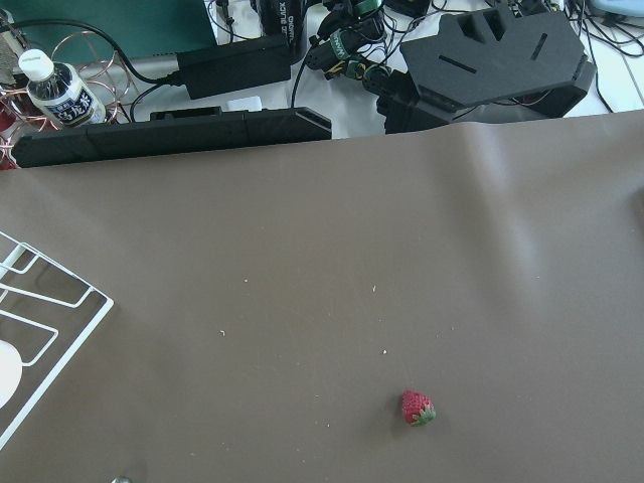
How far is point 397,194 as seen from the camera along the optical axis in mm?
578

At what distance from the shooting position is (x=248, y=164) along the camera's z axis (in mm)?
590

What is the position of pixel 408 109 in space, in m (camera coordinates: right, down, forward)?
(0.115, -0.183, 0.633)

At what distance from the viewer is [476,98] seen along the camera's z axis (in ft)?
1.988

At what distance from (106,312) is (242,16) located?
558 millimetres

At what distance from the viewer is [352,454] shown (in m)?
0.473

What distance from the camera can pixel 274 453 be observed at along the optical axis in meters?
0.472

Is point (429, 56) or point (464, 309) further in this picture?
point (429, 56)

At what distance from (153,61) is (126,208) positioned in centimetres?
31.8

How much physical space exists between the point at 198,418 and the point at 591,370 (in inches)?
16.61

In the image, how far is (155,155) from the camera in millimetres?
592

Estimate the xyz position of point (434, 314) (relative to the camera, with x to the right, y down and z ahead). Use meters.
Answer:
(0.125, 0.079, 0.526)

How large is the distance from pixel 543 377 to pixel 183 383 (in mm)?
385

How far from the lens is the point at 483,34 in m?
0.645

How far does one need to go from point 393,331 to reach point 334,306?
2.81 inches

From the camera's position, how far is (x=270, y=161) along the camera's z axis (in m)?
0.592

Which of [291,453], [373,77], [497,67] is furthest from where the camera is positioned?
[373,77]

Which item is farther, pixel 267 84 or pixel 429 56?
pixel 267 84

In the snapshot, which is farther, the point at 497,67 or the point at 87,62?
the point at 87,62

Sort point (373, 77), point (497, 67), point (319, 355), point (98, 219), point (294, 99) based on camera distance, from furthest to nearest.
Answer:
point (294, 99)
point (373, 77)
point (497, 67)
point (98, 219)
point (319, 355)

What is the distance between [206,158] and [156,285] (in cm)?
17.2

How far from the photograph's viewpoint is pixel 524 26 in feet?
2.142

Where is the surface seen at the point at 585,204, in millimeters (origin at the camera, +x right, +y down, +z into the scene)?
(324, -49, 578)
